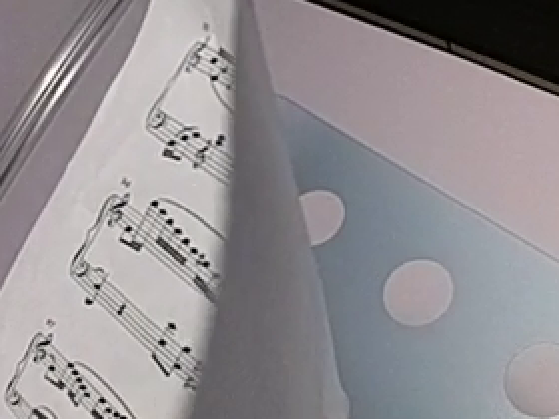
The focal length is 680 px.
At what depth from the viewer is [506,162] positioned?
587mm

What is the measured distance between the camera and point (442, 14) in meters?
3.785

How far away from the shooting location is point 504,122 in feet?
1.968

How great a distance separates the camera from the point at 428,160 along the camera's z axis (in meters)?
0.617

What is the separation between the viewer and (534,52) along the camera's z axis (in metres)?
3.542

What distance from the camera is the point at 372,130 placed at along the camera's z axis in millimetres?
644

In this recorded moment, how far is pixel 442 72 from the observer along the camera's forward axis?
639mm

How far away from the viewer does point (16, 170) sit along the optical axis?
810mm

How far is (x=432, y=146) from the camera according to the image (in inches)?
24.34
